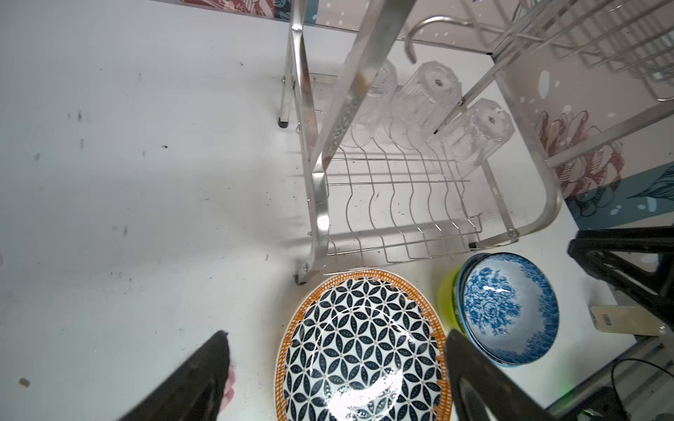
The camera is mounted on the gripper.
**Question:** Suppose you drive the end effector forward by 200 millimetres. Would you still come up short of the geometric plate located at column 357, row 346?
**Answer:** No

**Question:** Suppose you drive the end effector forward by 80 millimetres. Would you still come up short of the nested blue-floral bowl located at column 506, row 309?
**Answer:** Yes

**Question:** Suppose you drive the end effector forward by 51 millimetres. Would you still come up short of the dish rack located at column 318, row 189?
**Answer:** Yes

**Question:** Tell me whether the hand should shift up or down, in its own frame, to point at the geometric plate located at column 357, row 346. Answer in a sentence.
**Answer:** In the end effector's frame, pointing straight at the geometric plate located at column 357, row 346 requires the gripper to move down.

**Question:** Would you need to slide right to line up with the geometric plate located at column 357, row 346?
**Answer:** Yes

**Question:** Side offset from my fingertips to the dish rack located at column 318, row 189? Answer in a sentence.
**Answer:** The left/right gap between the gripper fingers and the dish rack located at column 318, row 189 measures 0.4 inches to the left.

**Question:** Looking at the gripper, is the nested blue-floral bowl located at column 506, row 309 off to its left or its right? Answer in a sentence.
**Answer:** Horizontally, the nested blue-floral bowl located at column 506, row 309 is offset from the gripper to the right.

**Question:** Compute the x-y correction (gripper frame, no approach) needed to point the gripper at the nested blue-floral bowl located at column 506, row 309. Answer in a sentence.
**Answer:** In the gripper's frame, pointing the fingers straight at the nested blue-floral bowl located at column 506, row 309 calls for a shift of 9.3 inches to the right and 7.0 inches down.

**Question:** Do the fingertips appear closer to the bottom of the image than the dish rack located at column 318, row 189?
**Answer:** Yes.

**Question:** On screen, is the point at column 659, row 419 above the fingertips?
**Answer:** No.

